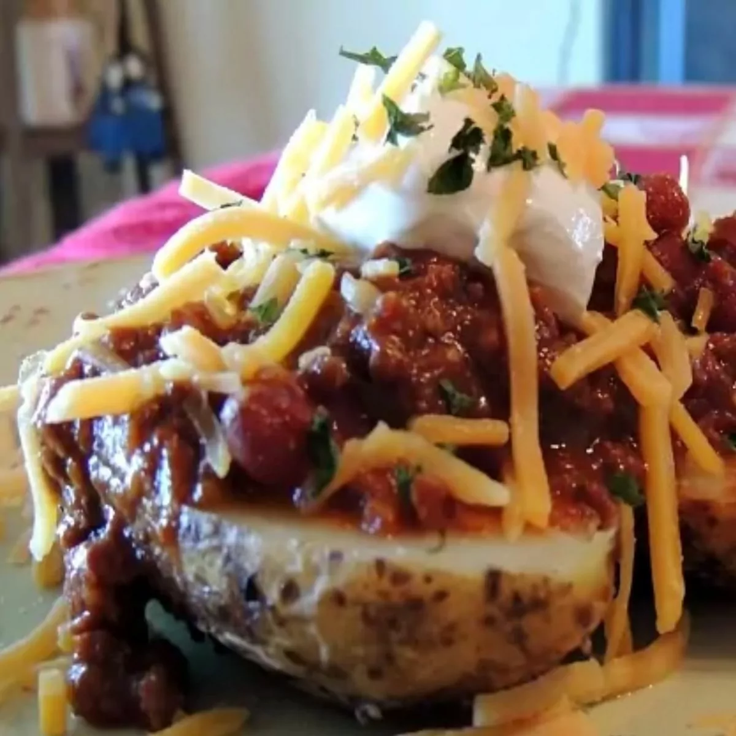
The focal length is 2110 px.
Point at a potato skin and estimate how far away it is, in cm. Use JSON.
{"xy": [376, 612], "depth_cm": 29.9}
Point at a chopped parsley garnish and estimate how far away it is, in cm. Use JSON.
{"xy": [321, 449], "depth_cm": 30.3}
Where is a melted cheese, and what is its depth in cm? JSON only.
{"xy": [663, 517], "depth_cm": 31.9}
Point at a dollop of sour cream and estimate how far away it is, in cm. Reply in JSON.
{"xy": [464, 213], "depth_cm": 32.5}
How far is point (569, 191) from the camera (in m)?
0.335
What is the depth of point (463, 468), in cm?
30.3
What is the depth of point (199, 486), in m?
0.307
